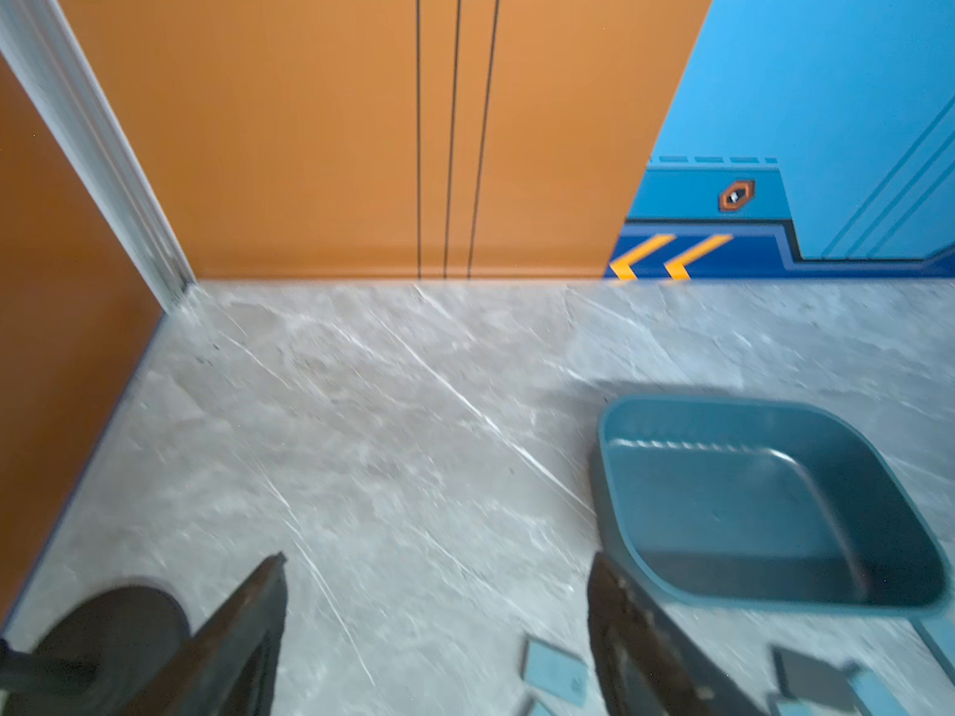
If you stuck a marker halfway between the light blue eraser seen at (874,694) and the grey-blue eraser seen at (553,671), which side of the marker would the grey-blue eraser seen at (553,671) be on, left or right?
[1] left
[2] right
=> [1]
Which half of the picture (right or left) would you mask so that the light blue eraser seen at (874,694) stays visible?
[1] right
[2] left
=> [2]
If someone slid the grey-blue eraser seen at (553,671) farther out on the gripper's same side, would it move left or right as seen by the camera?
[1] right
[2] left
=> [1]
